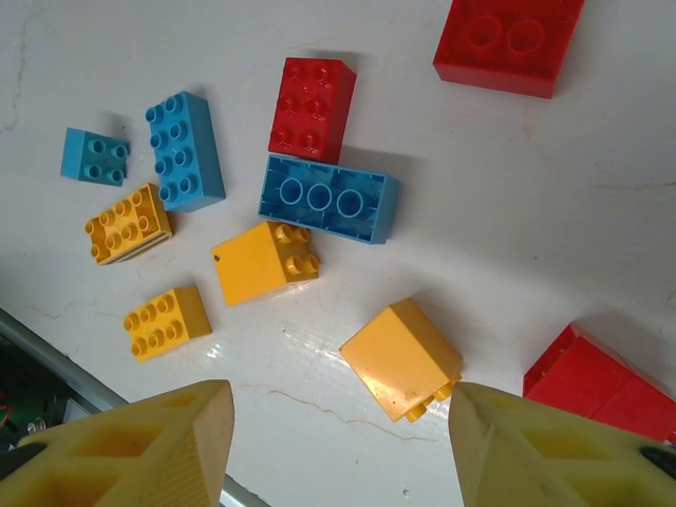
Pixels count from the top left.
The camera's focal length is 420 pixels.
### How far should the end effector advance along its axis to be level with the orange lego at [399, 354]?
Approx. 6.4 centimeters.

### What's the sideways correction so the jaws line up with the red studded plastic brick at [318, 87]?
Left by 1.1 centimeters.

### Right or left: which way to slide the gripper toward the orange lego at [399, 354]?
Right.

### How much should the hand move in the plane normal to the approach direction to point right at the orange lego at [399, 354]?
Right by 2.4 centimeters, then down by 4.1 centimeters.

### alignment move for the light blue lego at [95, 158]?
Left by 15.9 centimeters, then up by 0.7 centimeters.

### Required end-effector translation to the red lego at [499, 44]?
Right by 6.2 centimeters, then up by 7.3 centimeters, then forward by 11.3 centimeters.

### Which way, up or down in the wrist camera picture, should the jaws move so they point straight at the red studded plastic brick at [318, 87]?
Up.

